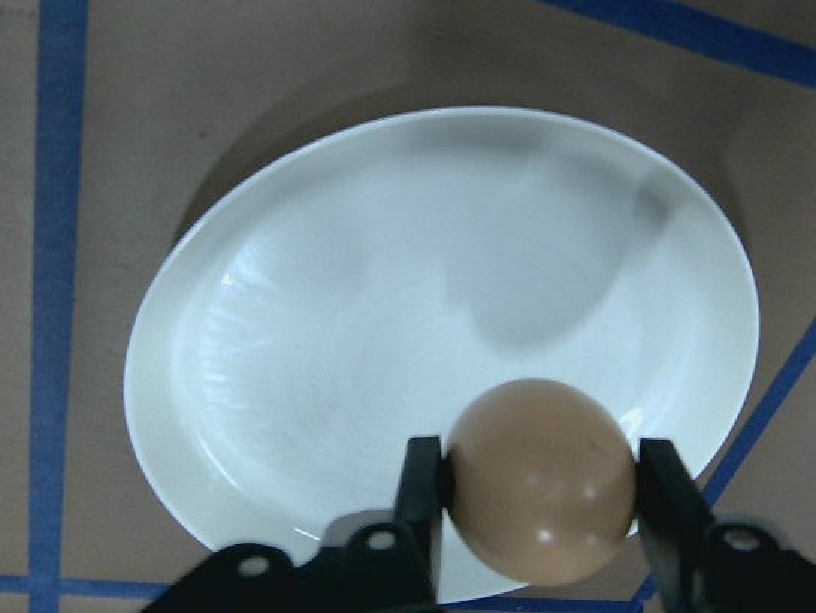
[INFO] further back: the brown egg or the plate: the plate
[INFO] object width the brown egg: 4 cm
